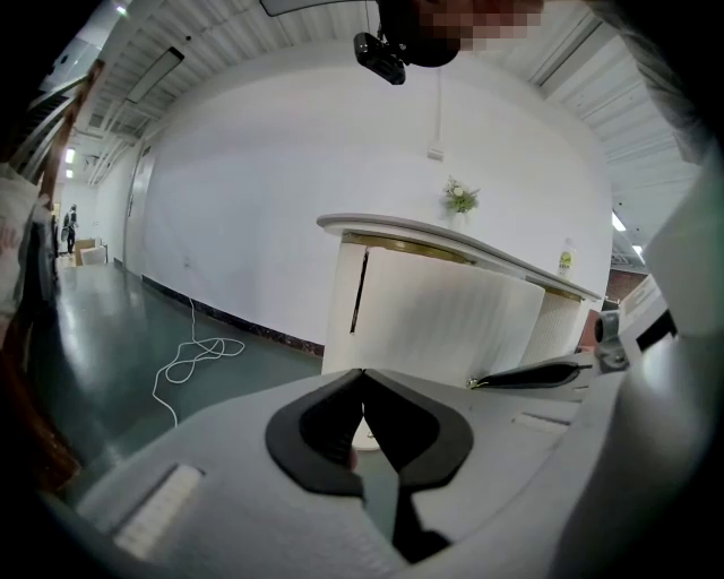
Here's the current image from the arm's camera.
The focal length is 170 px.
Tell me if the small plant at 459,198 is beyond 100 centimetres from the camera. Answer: No
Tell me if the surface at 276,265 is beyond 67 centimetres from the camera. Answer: Yes
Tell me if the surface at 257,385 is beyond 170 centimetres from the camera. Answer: No
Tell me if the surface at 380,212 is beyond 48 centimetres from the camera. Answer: Yes
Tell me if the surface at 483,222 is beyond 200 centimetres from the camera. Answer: No
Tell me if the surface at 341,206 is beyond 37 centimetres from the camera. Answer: Yes
